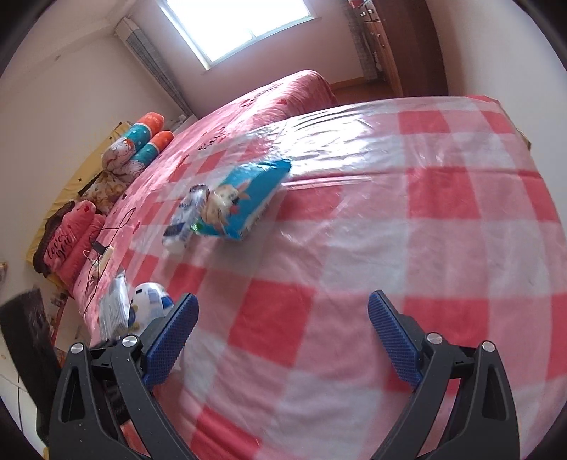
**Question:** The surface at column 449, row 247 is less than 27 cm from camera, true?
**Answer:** yes

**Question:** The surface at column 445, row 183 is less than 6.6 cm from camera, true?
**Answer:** no

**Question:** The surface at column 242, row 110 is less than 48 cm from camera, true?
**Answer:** no

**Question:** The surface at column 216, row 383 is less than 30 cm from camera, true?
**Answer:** yes

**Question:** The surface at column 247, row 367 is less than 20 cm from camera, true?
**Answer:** yes

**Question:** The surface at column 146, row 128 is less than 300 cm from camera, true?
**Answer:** yes

